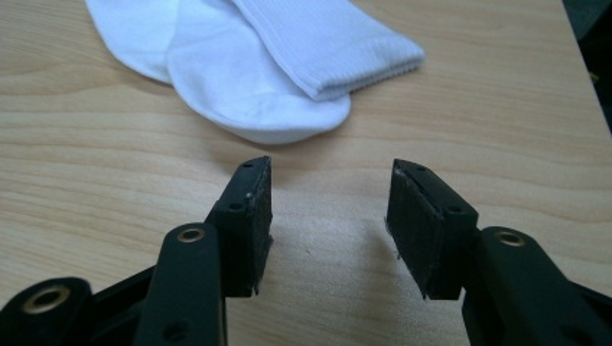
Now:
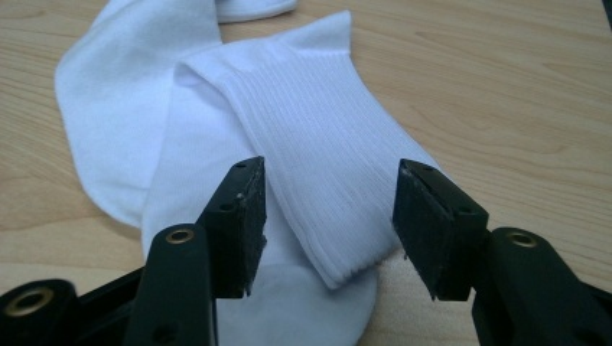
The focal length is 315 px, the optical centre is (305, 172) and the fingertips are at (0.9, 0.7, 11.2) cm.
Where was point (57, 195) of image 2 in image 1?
[92, 72]
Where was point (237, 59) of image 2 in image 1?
out of view
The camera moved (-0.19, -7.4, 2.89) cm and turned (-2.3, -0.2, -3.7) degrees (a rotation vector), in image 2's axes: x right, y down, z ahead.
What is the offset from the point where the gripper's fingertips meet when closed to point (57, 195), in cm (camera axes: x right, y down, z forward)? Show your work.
Same point in image 1: (92, 72)
Lens distortion: small
Without the rotation = (92, 72) rotated by (2.3, 0.2, 3.7) degrees = (98, 44)
Parallax in y = 44 − 195 = -151 px
Pixels from centre = 44 − 172 = -128 px
Depth = (focal length × move down − pixels from centre × move ahead) ÷ parallax = (315 × (-7.4) − (-128) × 2.89) ÷ (-151) = (-2331 − (-369.92)) ÷ (-151) = -1961.08 ÷ (-151) = 13.0 cm
Right of the camera ≈ -10.4 cm
Down from the camera ≈ 0.9 cm
Offset = (right, down, depth) − fingertips = (-10.4, 0.9, 13.0) − (0.9, 0.7, 11.2) = (-11.3, 0.2, 1.8) cm
Would closing now pinch that exact spot? no
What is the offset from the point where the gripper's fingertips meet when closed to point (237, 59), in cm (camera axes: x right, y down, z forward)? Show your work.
Same point in image 1: out of view, so can't triangulate
Estimated depth ≈ 15.8 cm
Right of the camera = (x − centre x) × depth ÷ focal length = (237 − 305) × 15.8 ÷ 315 = -3.4 cm
Down from the camera = (y − centre y) × depth ÷ focal length = (59 − 172) × 15.8 ÷ 315 = -5.7 cm
Offset = (right, down, depth) − fingertips = (-3.4, -5.7, 15.8) − (0.9, 0.7, 11.2) = (-4.3, -6.4, 4.6) cm
Would closing now pinch that exact spot? no
